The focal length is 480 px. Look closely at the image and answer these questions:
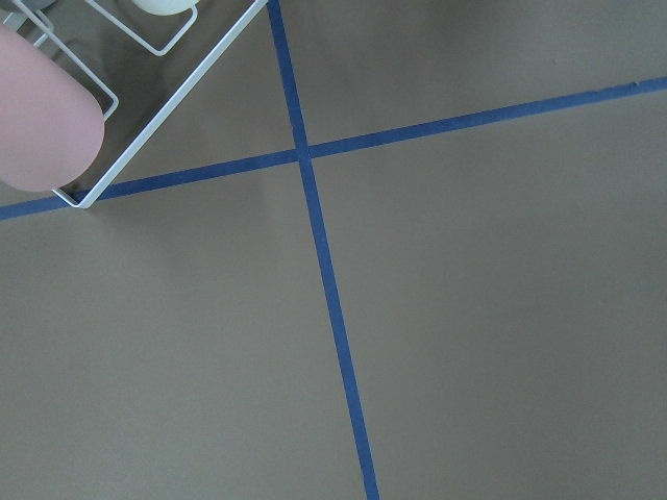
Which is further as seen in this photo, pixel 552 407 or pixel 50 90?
pixel 552 407

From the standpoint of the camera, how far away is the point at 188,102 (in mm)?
366

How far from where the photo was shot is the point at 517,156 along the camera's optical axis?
373 mm

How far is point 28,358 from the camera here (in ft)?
1.200

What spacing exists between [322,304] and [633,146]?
27.1cm

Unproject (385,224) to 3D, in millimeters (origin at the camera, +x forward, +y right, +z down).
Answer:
(372, 39, -22)

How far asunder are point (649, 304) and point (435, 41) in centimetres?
26.4

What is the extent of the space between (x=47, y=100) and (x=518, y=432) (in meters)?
0.390

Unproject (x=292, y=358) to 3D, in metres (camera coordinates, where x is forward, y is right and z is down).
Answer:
(0.371, -0.032, 0.081)

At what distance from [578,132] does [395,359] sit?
226 millimetres

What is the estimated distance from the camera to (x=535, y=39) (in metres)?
0.373

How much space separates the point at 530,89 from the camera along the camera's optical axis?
373 mm

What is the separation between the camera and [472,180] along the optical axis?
37.3 centimetres

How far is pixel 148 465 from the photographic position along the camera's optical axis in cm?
36.9

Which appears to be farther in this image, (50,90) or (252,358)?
(252,358)

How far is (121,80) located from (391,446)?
0.345 metres

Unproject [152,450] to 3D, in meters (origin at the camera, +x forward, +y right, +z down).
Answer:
(0.369, -0.138, 0.151)

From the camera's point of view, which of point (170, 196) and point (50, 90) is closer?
point (50, 90)

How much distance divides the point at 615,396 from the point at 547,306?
0.292 feet

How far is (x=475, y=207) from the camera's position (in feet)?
1.224

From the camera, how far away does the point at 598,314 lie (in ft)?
1.236
